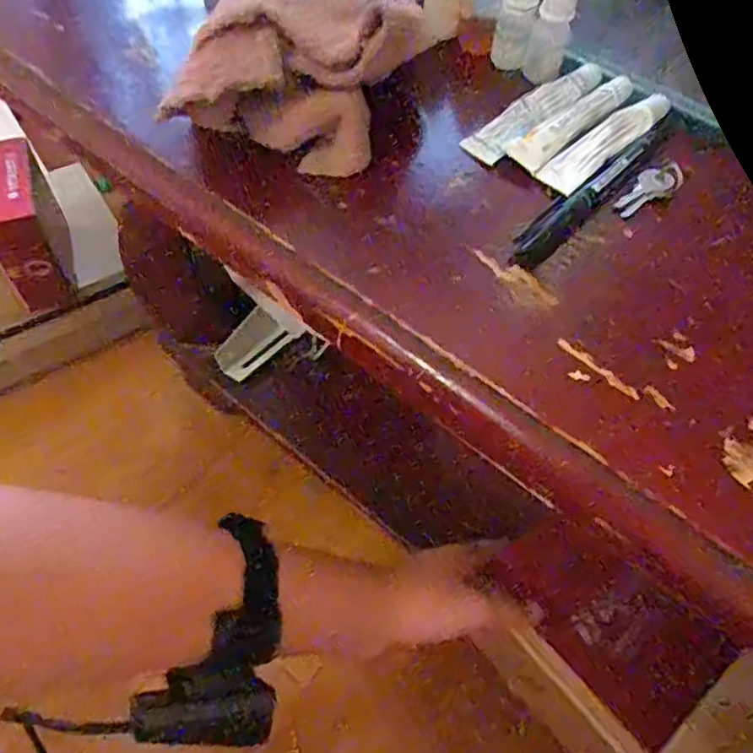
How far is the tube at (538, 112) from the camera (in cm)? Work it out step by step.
Edge pixels: (472, 157), (597, 65)
Actual size ≈ 8.7 cm
Size in the image = √((597 - 472)² + (157 - 65)²) = 155 px
Focal length ≈ 630 px
Distance from the camera = focal length × actual size / size in the image = 630 × 8.7 / 155 = 35.4 cm
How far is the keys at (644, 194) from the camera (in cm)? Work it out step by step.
Edge pixels: (613, 207), (682, 172)
Actual size ≈ 4.0 cm
Size in the image = √((682 - 613)² + (207 - 172)²) = 77 px
Distance from the camera = focal length × actual size / size in the image = 630 × 4.0 / 77 = 32.7 cm
